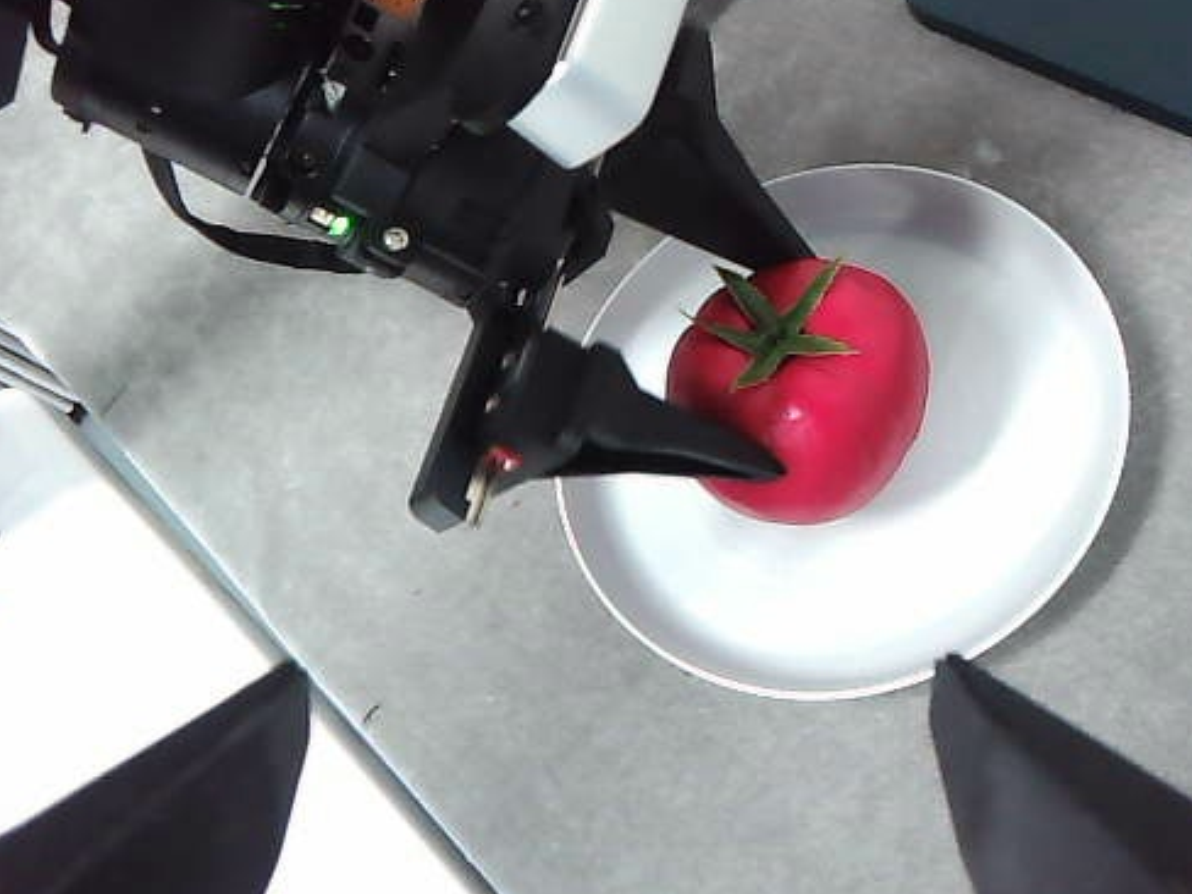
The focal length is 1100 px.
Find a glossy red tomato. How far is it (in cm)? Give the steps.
Position in the image: (804, 357)
Edge pixels: (797, 262), (797, 521)
Apparent size = 521 - 262 = 259 px
Physical size ~ 7.2 cm
Distance = focal length * physical size / apparent size = 1100 * 7.2 / 259 = 30.6 cm
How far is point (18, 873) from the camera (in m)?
0.079
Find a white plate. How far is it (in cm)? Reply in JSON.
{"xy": [841, 609], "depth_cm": 34.2}
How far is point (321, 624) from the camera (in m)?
0.422
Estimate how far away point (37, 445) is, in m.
0.523
